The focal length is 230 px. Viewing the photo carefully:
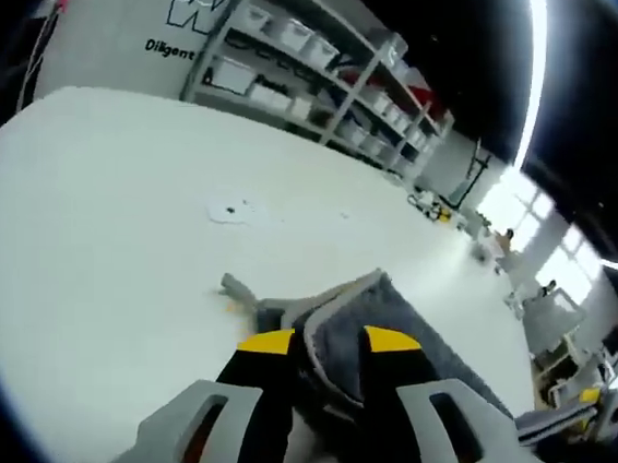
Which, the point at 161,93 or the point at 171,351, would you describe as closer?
the point at 171,351

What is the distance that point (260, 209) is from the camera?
30.6 centimetres

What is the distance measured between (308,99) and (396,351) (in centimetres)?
303.6

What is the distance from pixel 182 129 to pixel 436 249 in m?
0.731

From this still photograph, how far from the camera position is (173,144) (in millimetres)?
327

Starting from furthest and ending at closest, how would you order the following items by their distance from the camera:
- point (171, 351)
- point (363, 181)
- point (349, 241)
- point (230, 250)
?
1. point (363, 181)
2. point (349, 241)
3. point (230, 250)
4. point (171, 351)

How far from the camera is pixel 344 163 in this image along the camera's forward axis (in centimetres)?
96.0

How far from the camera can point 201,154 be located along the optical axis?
0.350 meters

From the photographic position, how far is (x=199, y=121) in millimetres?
492

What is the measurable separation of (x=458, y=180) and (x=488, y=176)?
85.7 cm

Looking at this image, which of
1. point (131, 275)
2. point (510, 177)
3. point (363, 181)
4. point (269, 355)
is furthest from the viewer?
point (510, 177)

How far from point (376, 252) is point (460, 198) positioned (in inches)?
80.75

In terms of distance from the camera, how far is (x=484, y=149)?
14.005ft

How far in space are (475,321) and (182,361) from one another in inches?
19.36

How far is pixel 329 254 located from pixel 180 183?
0.213 m

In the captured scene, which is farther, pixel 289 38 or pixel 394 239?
pixel 289 38

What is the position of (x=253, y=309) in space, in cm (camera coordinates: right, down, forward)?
(-4.4, 6.1, 17.2)

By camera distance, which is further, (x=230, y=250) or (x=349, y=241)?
(x=349, y=241)

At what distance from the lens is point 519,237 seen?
12.219ft

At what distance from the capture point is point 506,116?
8.819 feet

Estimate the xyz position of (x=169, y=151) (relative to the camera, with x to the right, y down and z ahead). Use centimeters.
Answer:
(-22.4, -12.5, 30.3)

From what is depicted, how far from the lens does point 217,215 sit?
24.7 centimetres

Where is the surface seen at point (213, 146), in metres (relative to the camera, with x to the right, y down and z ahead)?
(-0.188, -0.162, 0.401)
